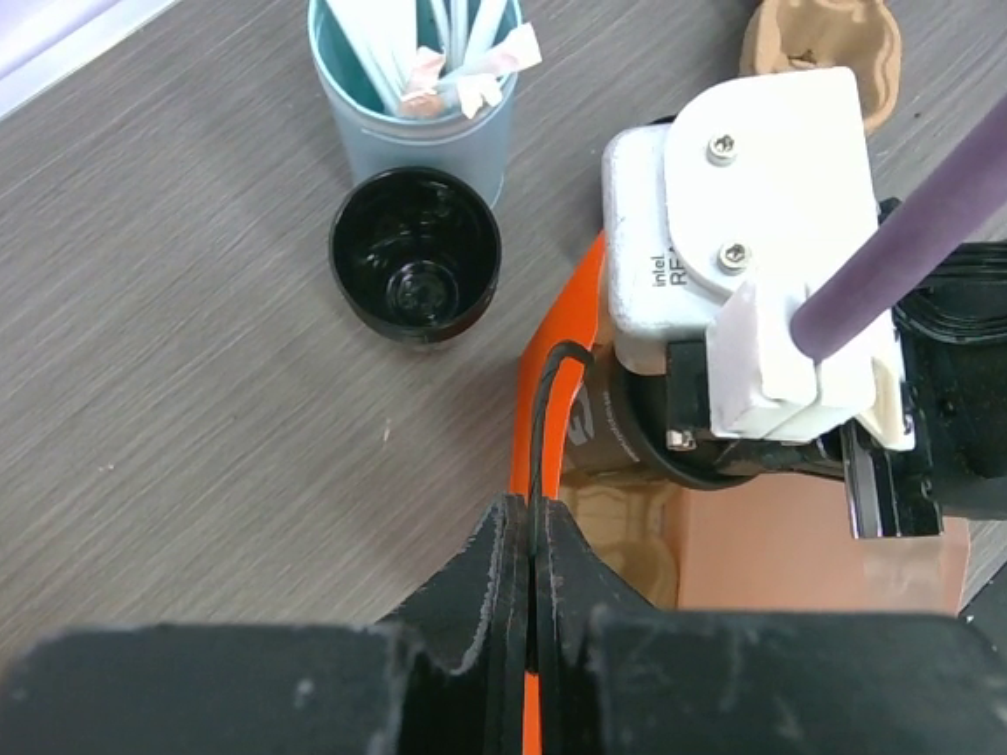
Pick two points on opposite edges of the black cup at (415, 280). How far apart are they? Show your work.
Actual span: about 9.1 cm
Opposite edges: (415, 168), (415, 341)
Apparent span = 341 - 168 = 173 px
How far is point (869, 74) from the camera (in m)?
0.477
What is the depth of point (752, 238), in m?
0.111
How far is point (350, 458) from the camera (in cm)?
46.1
